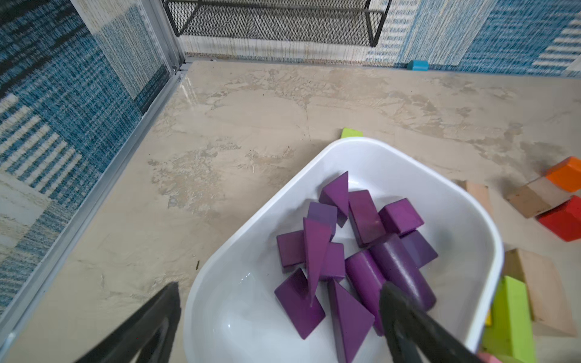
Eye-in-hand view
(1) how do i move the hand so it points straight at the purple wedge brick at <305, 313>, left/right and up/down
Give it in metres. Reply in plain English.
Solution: To center the purple wedge brick at <305, 313> on the tool axis, the gripper moves 0.021 m right and 0.089 m down.
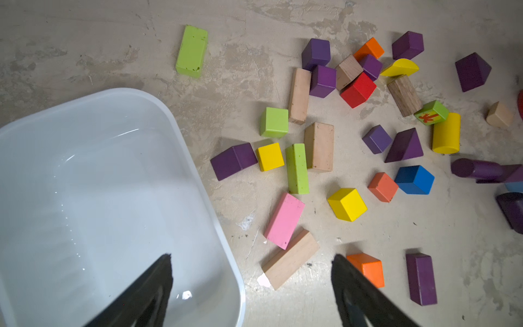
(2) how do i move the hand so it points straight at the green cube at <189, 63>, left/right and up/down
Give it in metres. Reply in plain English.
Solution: To center the green cube at <189, 63> on the tool axis, the gripper moves 0.081 m left and 0.084 m up.
